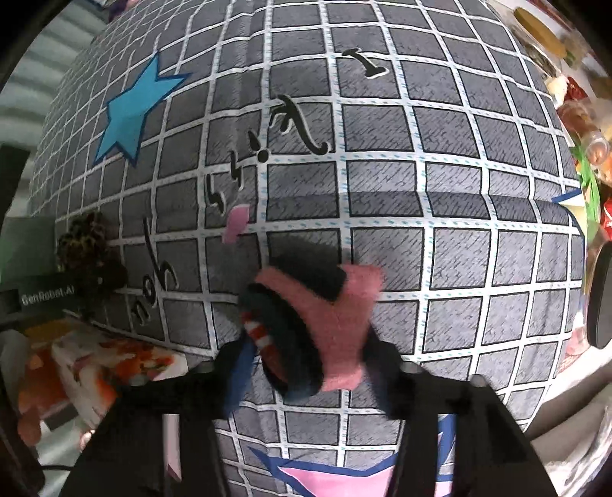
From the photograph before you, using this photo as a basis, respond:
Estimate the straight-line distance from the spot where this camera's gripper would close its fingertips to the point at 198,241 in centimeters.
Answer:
8.3

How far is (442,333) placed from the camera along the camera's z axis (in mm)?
116

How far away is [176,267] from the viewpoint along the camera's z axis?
0.136 meters

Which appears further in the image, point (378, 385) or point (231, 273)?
point (231, 273)

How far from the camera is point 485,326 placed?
11.1 centimetres

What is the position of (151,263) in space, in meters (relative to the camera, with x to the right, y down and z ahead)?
(-0.111, 0.002, 0.140)

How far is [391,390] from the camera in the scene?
69 mm

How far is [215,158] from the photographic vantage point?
4.94 inches

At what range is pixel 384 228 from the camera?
0.114m

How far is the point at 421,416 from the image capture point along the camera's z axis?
52 millimetres

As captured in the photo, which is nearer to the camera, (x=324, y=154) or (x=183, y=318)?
(x=324, y=154)

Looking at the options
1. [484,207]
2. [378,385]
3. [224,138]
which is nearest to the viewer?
[378,385]

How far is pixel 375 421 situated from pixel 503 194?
0.541 feet

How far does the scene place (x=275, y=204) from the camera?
0.122 meters

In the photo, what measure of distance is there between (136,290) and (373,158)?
0.185m

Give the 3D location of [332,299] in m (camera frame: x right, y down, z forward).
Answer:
(0.010, 0.015, 0.093)

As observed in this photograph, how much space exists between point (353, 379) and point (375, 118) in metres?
0.134

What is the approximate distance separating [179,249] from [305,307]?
95 mm

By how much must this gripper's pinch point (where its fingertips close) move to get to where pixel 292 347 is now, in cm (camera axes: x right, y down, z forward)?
(-0.7, -0.4, -4.5)

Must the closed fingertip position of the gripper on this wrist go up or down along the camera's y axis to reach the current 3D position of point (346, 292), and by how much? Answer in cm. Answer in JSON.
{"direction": "up", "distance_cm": 2.4}

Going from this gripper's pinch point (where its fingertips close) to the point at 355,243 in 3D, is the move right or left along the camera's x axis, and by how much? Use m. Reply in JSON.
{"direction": "right", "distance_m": 0.022}

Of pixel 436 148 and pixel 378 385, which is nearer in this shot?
pixel 378 385

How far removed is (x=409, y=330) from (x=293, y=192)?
9.8 cm

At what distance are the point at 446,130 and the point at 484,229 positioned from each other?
0.200ft

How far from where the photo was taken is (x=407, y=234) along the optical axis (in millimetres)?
112

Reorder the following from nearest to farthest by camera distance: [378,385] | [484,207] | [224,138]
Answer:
[378,385]
[484,207]
[224,138]

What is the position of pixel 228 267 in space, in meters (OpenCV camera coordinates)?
(-0.045, 0.003, 0.129)
